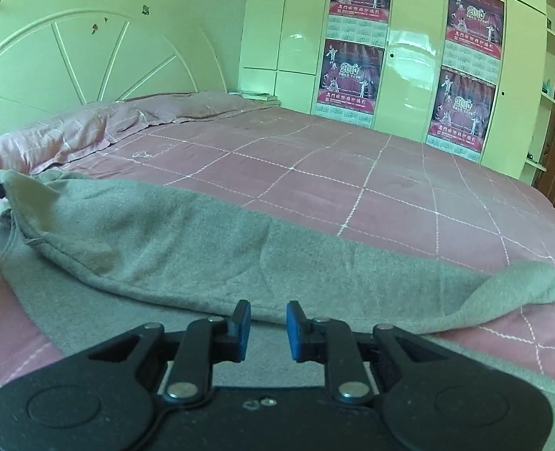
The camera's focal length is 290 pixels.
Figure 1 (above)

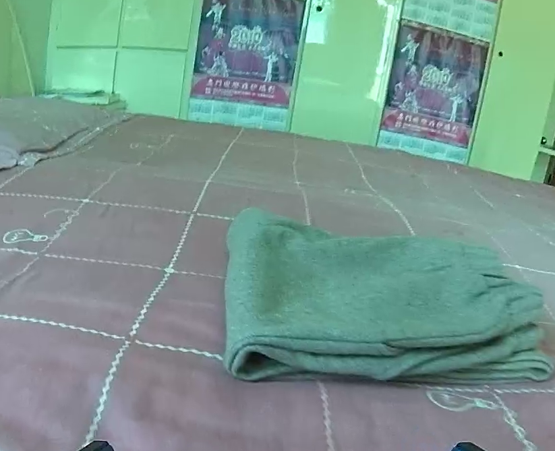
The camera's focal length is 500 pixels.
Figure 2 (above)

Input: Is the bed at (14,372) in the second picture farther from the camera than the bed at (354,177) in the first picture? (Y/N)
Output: N
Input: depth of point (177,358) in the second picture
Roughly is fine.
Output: 37 cm
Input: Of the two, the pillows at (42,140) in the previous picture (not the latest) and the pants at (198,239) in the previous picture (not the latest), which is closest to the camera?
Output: the pants
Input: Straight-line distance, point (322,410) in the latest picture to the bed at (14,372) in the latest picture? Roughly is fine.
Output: 22 cm
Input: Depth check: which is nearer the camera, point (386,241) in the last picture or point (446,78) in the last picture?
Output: point (386,241) in the last picture
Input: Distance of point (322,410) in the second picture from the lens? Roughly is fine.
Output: 34 cm
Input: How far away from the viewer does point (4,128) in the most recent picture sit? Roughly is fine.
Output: 90 cm
